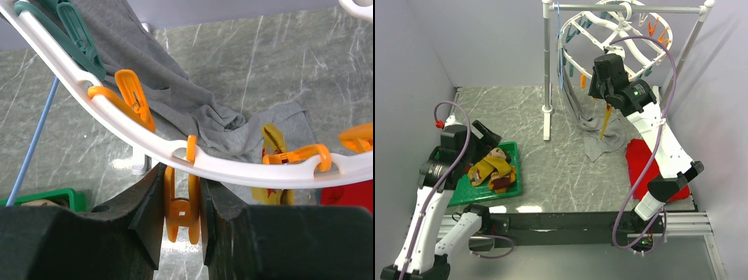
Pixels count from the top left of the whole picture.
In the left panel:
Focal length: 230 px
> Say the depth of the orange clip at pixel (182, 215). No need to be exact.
~122 millimeters
